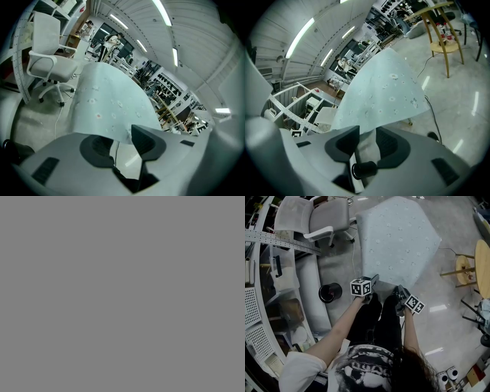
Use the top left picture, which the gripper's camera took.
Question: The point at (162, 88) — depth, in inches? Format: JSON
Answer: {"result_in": 130.6}

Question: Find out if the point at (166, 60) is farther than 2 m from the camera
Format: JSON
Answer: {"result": true}

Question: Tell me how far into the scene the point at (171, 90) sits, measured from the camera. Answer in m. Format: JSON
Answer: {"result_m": 2.896}

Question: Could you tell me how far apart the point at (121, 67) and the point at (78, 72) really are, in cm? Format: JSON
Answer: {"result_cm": 121.8}

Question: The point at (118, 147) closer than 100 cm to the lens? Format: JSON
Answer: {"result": true}

